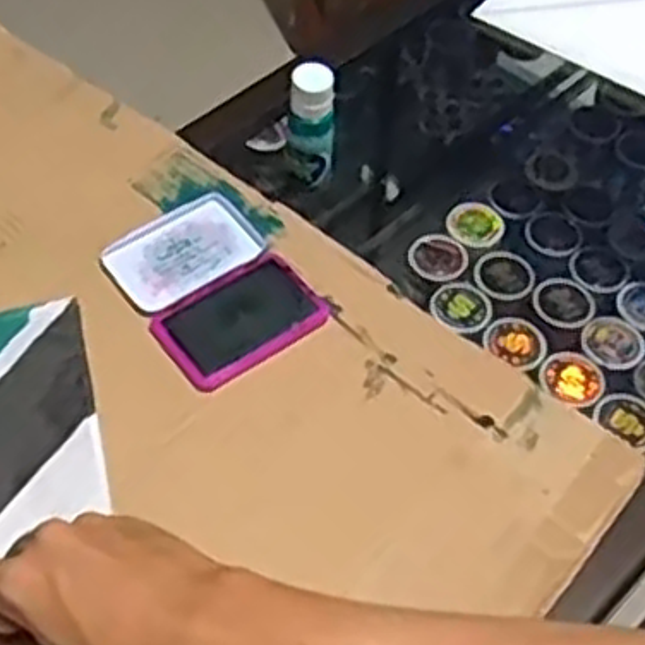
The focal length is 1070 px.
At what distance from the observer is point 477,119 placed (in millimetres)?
1566

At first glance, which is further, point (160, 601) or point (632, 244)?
point (632, 244)

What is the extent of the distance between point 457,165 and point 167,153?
0.863m

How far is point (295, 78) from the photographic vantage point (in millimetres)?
703

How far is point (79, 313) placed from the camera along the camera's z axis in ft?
2.274

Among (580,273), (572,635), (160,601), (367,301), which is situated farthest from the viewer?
(580,273)

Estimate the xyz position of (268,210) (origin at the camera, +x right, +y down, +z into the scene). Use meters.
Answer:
(-0.039, -0.081, 0.761)

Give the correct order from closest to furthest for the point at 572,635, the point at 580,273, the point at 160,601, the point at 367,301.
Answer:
the point at 572,635, the point at 160,601, the point at 367,301, the point at 580,273

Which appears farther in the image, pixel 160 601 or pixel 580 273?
pixel 580 273

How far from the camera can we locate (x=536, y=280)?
1021 mm

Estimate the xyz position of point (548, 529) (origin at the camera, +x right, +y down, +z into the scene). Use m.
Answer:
(0.127, 0.115, 0.628)

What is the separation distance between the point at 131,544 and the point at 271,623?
3.18 inches

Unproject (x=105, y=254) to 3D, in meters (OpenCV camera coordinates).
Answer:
(-0.148, -0.047, 0.725)

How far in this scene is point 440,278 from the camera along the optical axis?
101.9 centimetres

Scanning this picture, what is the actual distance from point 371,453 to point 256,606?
20.2cm

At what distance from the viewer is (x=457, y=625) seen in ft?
1.444

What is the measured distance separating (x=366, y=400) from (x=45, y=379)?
0.649 feet

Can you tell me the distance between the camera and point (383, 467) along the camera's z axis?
0.649 m

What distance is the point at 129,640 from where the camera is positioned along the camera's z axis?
462 mm

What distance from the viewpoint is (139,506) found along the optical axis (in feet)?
2.027

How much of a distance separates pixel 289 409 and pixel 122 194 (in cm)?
21.3

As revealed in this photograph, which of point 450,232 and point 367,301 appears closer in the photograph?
point 367,301

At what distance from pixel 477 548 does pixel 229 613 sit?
20.6cm
